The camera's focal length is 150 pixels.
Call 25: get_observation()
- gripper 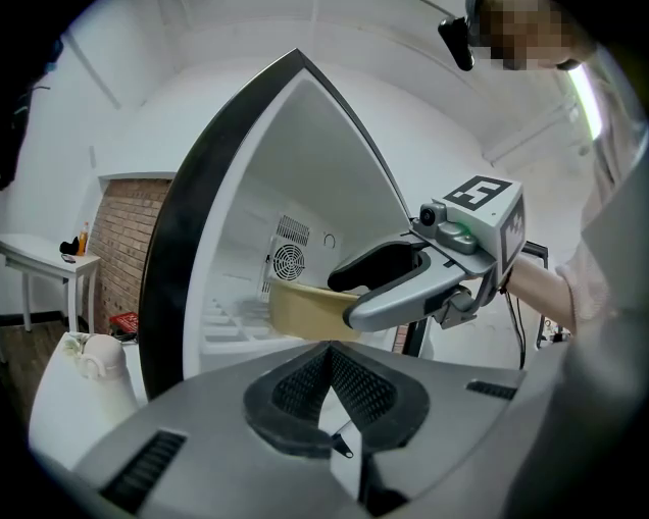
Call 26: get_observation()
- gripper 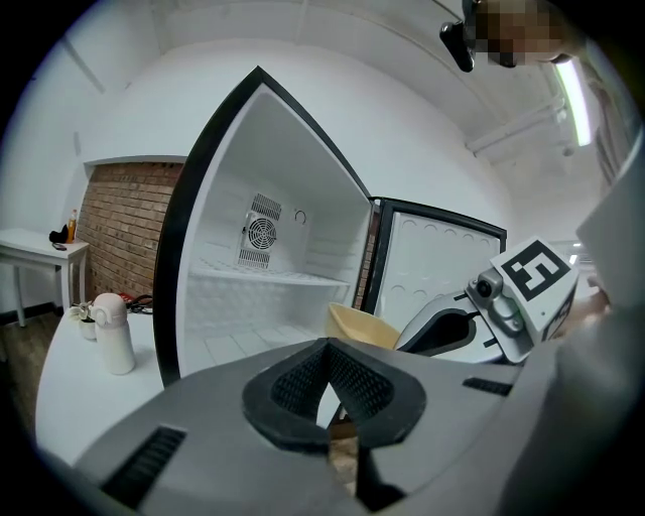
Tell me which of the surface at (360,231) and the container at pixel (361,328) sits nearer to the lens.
The container at pixel (361,328)
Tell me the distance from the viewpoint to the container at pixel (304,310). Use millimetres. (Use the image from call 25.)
134 mm
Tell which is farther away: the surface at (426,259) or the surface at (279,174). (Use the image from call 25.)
The surface at (279,174)
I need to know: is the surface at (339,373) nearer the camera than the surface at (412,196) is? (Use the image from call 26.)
Yes
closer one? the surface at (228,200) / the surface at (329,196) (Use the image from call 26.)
The surface at (228,200)
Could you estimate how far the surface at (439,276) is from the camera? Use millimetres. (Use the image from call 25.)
100 mm
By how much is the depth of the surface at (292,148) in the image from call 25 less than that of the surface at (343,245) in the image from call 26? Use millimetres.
255 mm
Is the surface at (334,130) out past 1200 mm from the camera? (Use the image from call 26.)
No
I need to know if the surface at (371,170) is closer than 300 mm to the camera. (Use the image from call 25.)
Yes
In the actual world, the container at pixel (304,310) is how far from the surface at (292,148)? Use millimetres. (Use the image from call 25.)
209 mm
